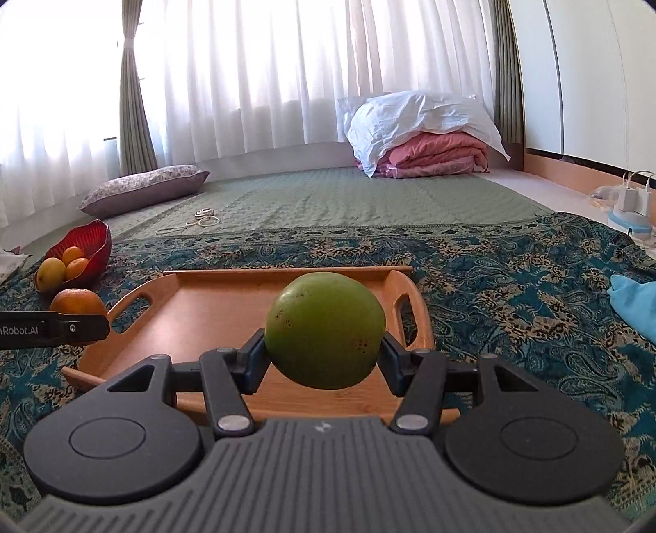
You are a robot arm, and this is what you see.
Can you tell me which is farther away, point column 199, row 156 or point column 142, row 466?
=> point column 199, row 156
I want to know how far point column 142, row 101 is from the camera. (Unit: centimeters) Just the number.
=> 140.1
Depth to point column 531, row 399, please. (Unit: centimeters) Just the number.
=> 5.5
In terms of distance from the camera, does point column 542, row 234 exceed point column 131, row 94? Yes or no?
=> no
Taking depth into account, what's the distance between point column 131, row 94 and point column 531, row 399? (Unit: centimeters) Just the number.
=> 200.5
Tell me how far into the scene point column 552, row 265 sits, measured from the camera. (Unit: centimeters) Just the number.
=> 40.3
